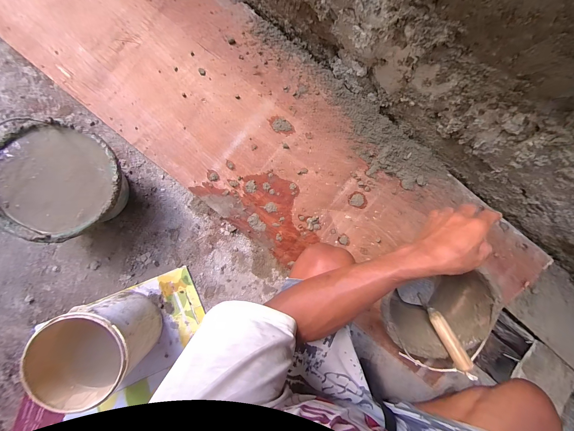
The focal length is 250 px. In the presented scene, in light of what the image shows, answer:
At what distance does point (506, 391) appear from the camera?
1.552 ft

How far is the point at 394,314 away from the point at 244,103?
671 mm

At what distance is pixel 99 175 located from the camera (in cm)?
52.2

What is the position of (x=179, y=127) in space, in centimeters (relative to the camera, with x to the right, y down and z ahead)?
(-28.6, -23.3, 65.2)

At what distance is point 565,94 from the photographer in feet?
1.301

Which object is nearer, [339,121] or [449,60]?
[449,60]

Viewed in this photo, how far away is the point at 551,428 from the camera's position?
437mm

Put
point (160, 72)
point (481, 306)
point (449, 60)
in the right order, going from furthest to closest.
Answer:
point (160, 72)
point (481, 306)
point (449, 60)

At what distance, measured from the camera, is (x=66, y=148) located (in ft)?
1.622

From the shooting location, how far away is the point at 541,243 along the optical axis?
2.227 feet

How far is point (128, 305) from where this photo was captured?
1.838ft

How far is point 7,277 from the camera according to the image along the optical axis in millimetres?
608

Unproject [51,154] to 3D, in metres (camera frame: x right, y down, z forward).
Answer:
(-0.497, -0.129, 0.518)

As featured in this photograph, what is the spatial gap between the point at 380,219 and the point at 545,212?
1.223ft

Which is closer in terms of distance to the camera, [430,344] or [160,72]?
[430,344]

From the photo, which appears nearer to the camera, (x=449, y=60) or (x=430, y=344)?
(x=449, y=60)

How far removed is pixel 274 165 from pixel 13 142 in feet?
1.789

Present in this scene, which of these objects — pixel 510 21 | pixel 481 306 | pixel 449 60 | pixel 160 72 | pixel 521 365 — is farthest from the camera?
pixel 521 365

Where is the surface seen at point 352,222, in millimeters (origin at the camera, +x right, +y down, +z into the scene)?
(182, 20, 682)

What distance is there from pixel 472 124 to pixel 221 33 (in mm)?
656

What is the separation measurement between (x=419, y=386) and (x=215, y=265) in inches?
27.49

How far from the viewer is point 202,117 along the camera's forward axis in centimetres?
65.9

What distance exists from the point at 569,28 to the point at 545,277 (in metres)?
0.666
